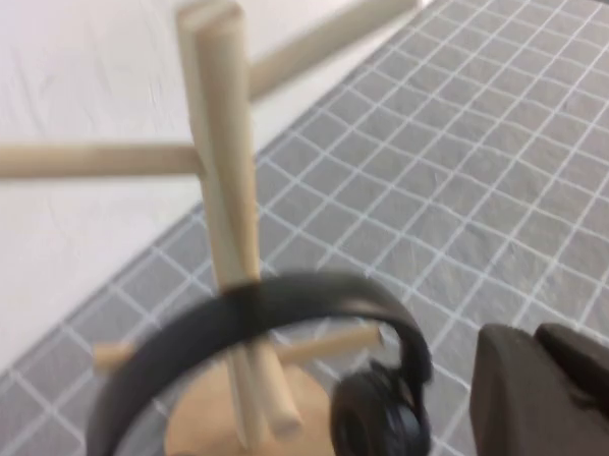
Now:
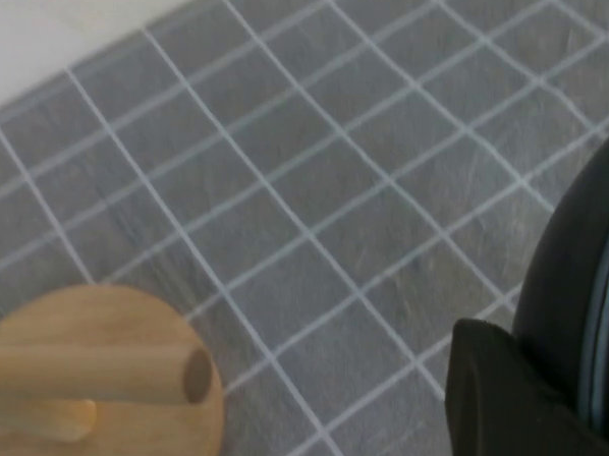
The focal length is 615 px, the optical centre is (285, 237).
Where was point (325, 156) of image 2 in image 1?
[328, 264]
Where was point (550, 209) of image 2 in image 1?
[460, 264]
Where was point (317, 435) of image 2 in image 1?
hidden
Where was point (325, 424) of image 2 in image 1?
hidden
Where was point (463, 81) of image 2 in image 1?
[389, 209]
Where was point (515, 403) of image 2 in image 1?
on the gripper
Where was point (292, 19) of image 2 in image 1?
[276, 194]
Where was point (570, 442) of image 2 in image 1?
on the gripper
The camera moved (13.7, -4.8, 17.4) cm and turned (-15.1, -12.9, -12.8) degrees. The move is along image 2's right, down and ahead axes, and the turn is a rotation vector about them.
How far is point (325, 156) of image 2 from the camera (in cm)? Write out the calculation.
In image 1: (328, 264)
Lens distortion: small
Corrected for the turn = (328, 264) rotated by (15.1, 12.9, 12.8) degrees = (485, 124)
Disparity in x = 485 - 325 = 160 px
Pixels from centre = 485 - 285 = 200 px
Depth = (focal length * move right - pixels from centre * move ahead) / disparity = (615 * 13.7 - 200 * 17.4) / 160 = (8425.5 - 3480) / 160 = 4945.5 / 160 = 30.9 cm
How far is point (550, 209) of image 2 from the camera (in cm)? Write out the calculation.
In image 1: (460, 264)
Lens distortion: small
Corrected for the turn = (460, 264) rotated by (15.1, 12.9, 12.8) degrees = (634, 155)
Disparity in x = 634 - 550 = 84 px
Pixels from centre = 634 - 285 = 349 px
Depth = (focal length * move right - pixels from centre * move ahead) / disparity = (615 * 13.7 - 349 * 17.4) / 84 = (8425.5 - 6072.6) / 84 = 2352.9 / 84 = 28.0 cm
